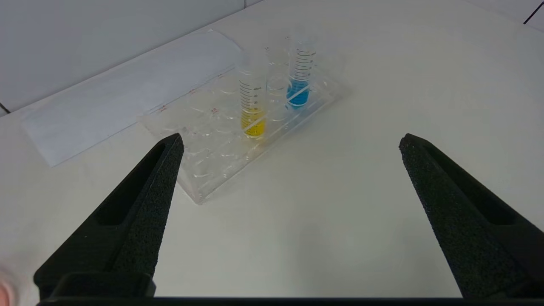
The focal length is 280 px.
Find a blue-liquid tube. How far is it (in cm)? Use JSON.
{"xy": [303, 43], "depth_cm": 27.6}
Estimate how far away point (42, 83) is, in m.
0.35
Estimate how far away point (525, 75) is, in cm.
47.0
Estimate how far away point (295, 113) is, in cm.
37.8
